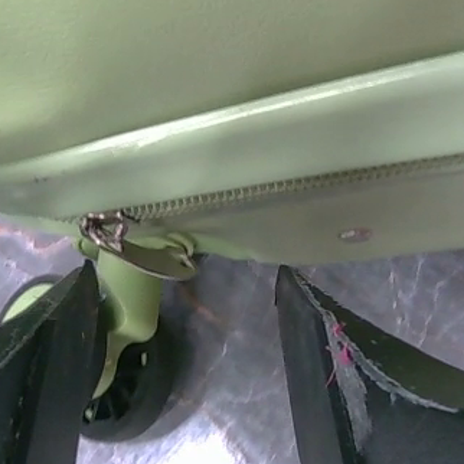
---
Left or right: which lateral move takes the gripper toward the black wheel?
left
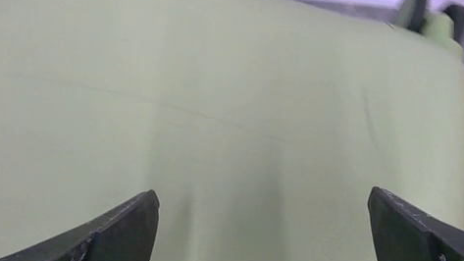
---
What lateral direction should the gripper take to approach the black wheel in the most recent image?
right
